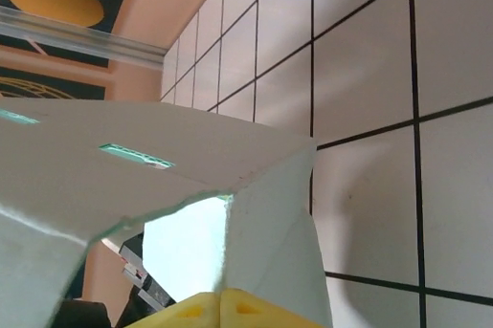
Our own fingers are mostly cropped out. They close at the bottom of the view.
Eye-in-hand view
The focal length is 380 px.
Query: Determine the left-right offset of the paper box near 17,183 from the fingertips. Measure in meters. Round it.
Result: 0.04 m left
